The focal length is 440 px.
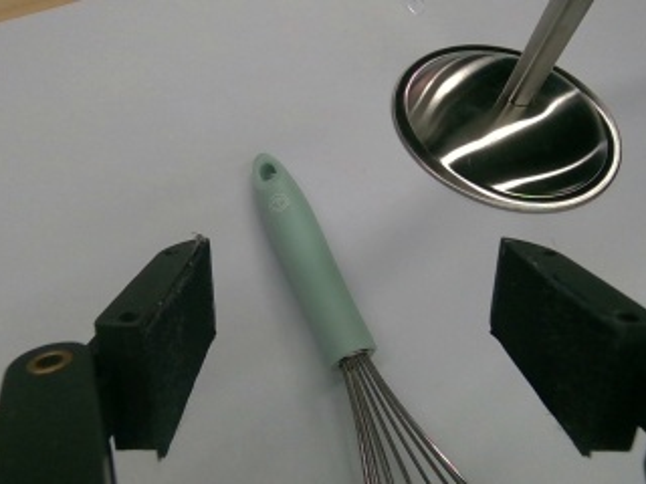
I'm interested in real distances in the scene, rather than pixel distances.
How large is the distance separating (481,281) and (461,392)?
0.060 metres

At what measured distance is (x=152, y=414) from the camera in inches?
2.72

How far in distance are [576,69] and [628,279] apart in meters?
0.175

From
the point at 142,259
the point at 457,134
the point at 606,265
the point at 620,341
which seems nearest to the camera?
the point at 620,341

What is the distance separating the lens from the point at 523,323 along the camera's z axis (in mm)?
91

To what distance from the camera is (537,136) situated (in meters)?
0.279

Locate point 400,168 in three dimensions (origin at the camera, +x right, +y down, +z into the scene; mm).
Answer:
(46, -44, 265)

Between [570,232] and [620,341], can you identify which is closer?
[620,341]

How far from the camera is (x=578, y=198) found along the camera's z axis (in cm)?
26.0

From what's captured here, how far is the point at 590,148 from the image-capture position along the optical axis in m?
0.280

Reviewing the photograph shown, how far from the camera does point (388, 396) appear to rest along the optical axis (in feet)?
0.614

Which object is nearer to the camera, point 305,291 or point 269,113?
point 305,291

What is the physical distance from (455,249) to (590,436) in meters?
0.170

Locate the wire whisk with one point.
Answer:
[311, 265]

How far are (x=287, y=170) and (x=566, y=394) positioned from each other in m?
0.202

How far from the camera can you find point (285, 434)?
184 millimetres

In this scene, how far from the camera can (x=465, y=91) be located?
296 mm

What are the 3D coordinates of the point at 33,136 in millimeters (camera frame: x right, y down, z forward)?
(-174, -64, 255)
